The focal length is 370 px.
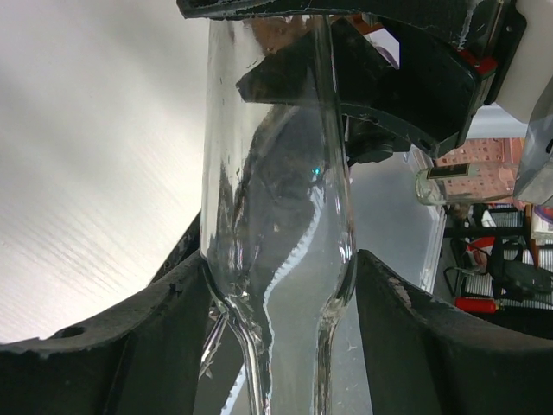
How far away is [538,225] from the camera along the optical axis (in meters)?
2.73

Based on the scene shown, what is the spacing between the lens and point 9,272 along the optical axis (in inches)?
9.21

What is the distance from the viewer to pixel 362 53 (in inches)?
7.89

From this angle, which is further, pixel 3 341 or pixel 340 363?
pixel 340 363

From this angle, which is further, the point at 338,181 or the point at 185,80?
the point at 185,80

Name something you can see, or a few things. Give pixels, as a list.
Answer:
- glass (278, 173)

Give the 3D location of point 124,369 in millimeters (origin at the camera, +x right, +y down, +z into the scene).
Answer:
(-26, 28, 65)

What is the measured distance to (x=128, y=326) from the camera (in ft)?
0.25

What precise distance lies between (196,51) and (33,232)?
21.7 centimetres

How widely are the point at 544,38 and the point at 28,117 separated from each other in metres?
0.28

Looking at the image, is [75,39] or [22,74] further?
[75,39]

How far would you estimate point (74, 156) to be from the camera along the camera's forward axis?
0.879 feet

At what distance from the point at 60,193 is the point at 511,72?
0.27 meters

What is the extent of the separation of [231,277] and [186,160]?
0.792ft

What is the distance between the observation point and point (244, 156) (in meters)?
0.13

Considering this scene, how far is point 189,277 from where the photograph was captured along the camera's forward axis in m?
0.11

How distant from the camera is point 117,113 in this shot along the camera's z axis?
294 millimetres

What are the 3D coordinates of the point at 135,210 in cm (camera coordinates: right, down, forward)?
(-11.3, 0.2, 30.1)
